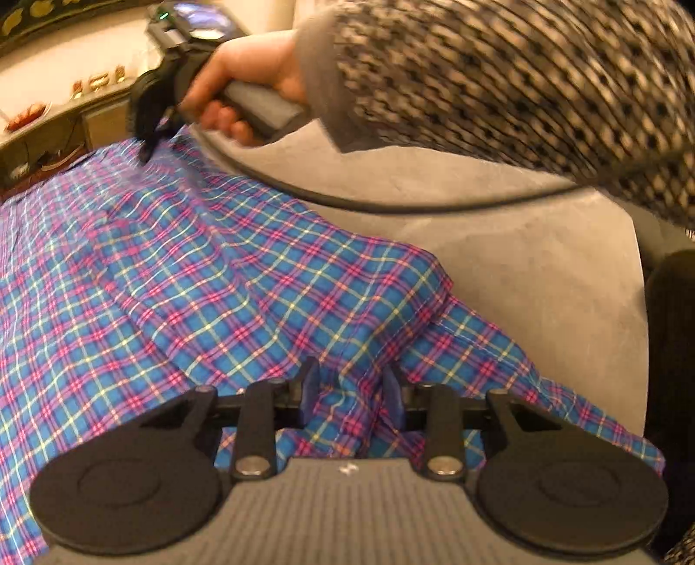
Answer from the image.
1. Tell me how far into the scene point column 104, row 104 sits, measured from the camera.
84.2 cm
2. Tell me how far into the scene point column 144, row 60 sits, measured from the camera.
96.2 cm
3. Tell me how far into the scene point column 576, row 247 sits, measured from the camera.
32.1 cm
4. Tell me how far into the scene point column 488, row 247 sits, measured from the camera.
32.1 cm
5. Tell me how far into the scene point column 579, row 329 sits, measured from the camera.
26.3 cm
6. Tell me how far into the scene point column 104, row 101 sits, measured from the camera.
85.1 cm
